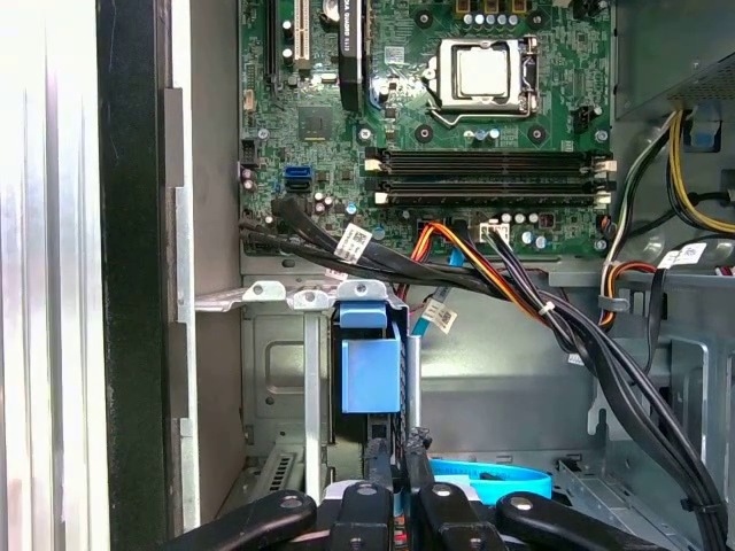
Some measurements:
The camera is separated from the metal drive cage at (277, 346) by 0.317 m.
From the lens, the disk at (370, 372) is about 0.161 m away.
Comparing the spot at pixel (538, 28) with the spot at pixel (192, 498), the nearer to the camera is the spot at pixel (192, 498).
